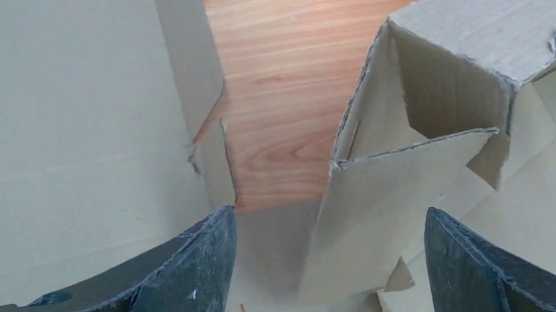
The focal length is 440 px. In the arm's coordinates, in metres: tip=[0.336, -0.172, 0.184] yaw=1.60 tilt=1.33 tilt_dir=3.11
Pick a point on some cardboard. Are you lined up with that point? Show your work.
Cardboard: at (60, 86)
Going straight down, the gripper lands at: (271, 291)
Gap right in the image: about -0.163 m
Gap up in the image: about 0.135 m
Image right, in the arm's axes = (cos(yaw), sin(yaw)) = (cos(1.60), sin(1.60)) = (-0.029, 1.000)
Image up, in the arm's axes = (-sin(yaw), cos(yaw)) = (-1.000, -0.029)
Move = gap right * image right + gap up * image up = -0.163 * (-0.029, 1.000) + 0.135 * (-1.000, -0.029) = (-0.130, -0.167) m
Goal = tip + move = (0.336, -0.172) + (-0.130, -0.167) = (0.206, -0.339) m
Length of the move = sqrt((-0.130)^2 + (-0.167)^2) = 0.212 m
Lined up (within 0.02 m)? 0.212 >= 0.02, so no
